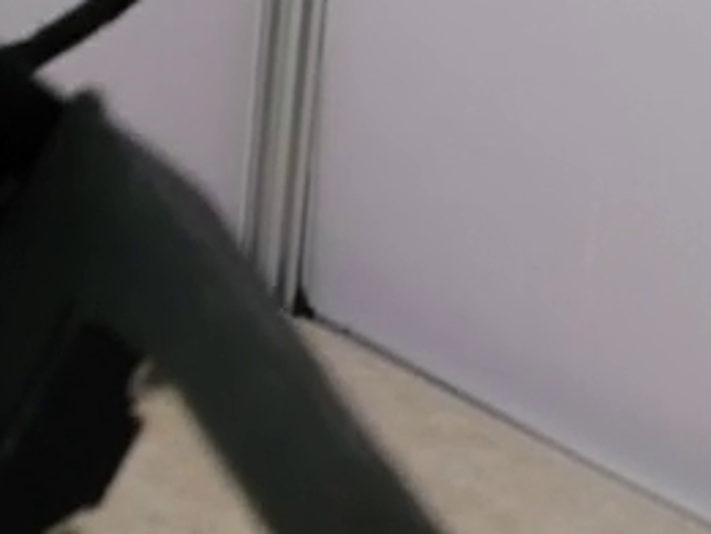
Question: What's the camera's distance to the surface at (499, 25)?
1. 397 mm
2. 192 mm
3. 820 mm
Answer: 3

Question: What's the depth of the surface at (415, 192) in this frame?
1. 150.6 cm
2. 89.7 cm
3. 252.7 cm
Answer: 2

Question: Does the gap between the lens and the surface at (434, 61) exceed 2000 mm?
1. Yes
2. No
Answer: 2

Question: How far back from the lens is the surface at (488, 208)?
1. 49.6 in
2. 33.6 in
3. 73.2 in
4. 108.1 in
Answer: 2

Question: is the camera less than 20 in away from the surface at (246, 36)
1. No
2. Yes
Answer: 1

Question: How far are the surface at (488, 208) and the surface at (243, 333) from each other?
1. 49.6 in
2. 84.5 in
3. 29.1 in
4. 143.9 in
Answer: 3

